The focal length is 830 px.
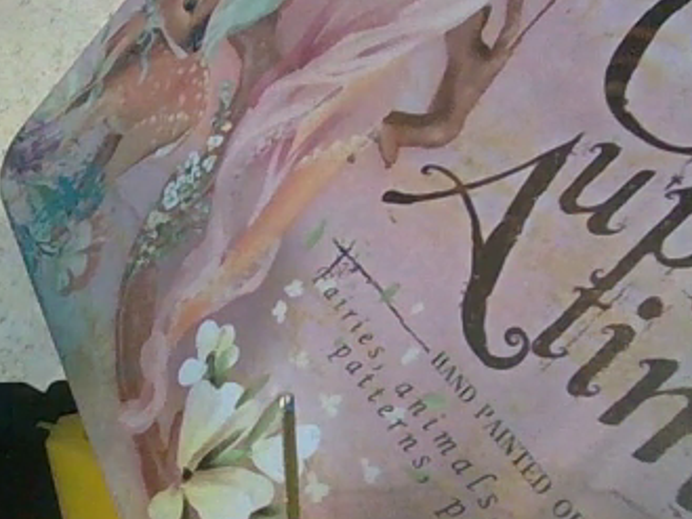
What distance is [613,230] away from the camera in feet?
0.33

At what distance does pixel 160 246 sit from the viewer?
0.15 meters

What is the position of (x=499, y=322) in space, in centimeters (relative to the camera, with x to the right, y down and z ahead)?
(1.9, 0.8, 10.5)

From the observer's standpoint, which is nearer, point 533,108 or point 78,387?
point 533,108

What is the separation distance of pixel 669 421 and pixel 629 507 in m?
0.01

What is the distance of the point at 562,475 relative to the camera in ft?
0.30

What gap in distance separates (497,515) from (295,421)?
0.03 meters

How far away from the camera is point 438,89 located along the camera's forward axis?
0.412 ft

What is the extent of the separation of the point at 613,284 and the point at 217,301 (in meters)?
0.07

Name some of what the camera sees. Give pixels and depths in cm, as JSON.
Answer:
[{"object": "key", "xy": [289, 467], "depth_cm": 11.4}]

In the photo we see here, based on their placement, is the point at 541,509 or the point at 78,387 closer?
the point at 541,509

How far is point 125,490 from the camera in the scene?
134mm

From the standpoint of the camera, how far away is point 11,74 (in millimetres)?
448

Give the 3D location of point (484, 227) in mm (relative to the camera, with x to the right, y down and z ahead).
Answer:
(18, -4, 111)

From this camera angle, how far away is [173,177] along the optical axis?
15.9 centimetres

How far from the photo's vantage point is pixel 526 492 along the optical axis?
9.4cm

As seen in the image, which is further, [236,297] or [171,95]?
[171,95]

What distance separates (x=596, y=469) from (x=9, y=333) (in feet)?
0.99
